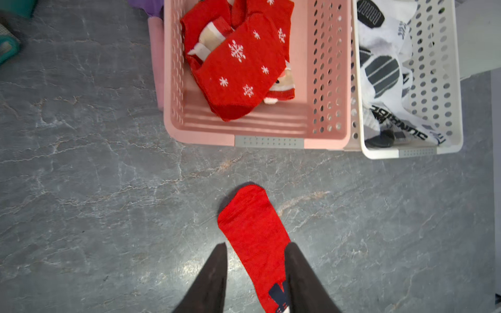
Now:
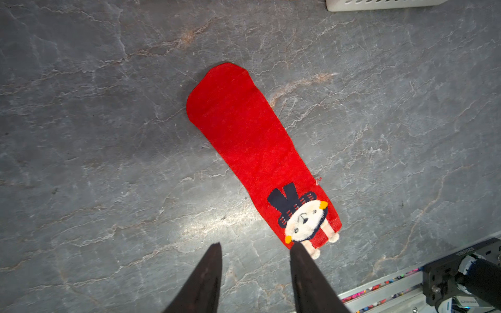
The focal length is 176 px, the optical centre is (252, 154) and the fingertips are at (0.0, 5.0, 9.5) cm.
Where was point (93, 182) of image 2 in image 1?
[136, 272]
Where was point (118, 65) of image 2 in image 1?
[174, 183]
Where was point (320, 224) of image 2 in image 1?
out of view
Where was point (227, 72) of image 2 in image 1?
[250, 191]
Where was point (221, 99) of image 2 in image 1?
[243, 211]
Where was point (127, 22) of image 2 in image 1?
[186, 154]
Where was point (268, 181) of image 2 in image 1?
[271, 277]
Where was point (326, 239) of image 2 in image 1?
out of view
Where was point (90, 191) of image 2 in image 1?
[132, 279]
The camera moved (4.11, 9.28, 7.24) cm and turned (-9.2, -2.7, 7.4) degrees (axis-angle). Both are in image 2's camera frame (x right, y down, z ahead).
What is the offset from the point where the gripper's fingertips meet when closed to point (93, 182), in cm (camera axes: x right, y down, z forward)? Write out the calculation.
Same point in image 1: (136, 272)
Lens distortion: small
Without the rotation = (136, 272) rotated by (9.2, 2.7, -7.4) degrees = (170, 244)
Parallax in x = 170 - 93 = 77 px
Pixels from centre = 170 - 252 = -82 px
Depth = (focal length * move right - pixels from centre * move ahead) / parallax = (176 * 4.11 - (-82) * 7.24) / 77 = (723.36 - (-593.68)) / 77 = 1317.04 / 77 = 17.1 cm
Right of the camera = (x - centre x) * depth / focal length = (93 - 252) * 17.1 / 176 = -15.4 cm
Down from the camera = (y - centre y) * depth / focal length = (182 - 154) * 17.1 / 176 = 2.7 cm
From the fingertips = (right, down, depth) - fingertips = (-15.4, 2.7, 17.1) - (0.0, 5.0, 9.5) = (-15.4, -2.3, 7.6) cm
If I closed now, would that point be between the fingertips? no
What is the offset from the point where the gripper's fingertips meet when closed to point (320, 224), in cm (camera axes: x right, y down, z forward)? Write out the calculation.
Same point in image 1: out of view, so can't triangulate
Estimated depth ≈ 23.8 cm
Right of the camera ≈ 9.2 cm
Down from the camera ≈ 8.8 cm
From the fingertips = (right, down, depth) - fingertips = (9.2, 8.8, 23.8) - (0.0, 5.0, 9.5) = (9.2, 3.8, 14.3) cm
If I closed now, would that point be between the fingertips? no
